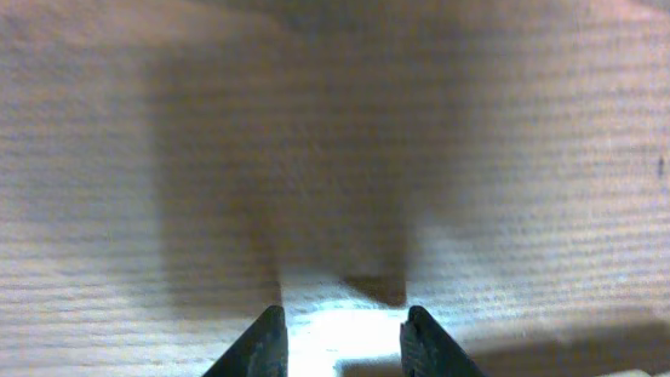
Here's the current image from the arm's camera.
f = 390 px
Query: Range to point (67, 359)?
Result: Around 10.3 cm.
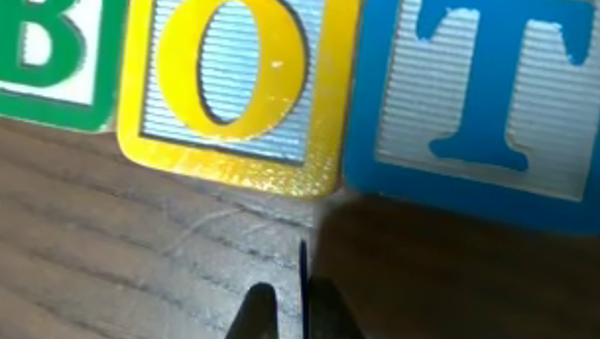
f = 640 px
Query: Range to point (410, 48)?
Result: Around 7.3 cm.
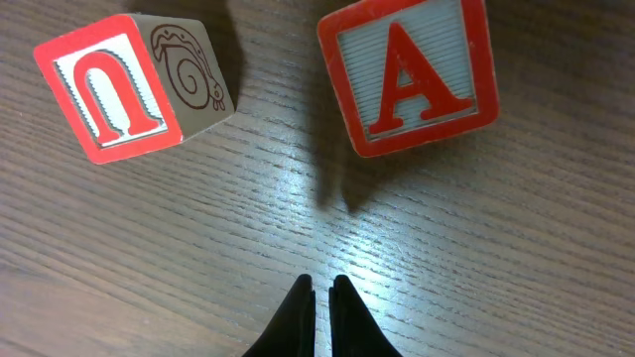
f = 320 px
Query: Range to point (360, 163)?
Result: Around 10.4 cm.
